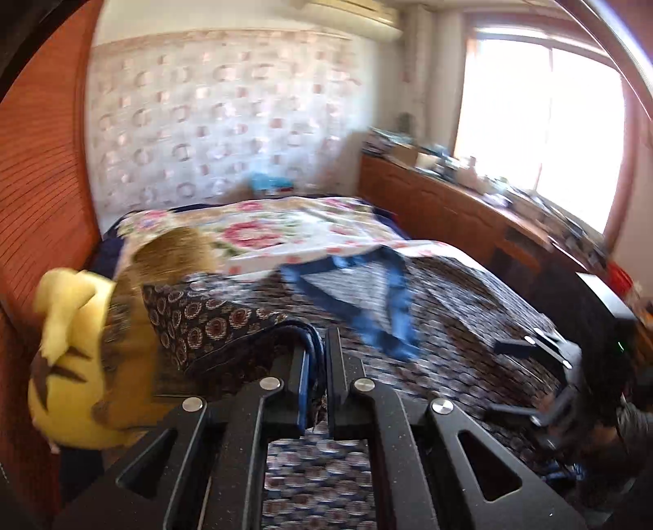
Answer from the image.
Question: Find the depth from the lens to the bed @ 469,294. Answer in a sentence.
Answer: The bed @ 469,294 has a depth from the camera of 0.41 meters.

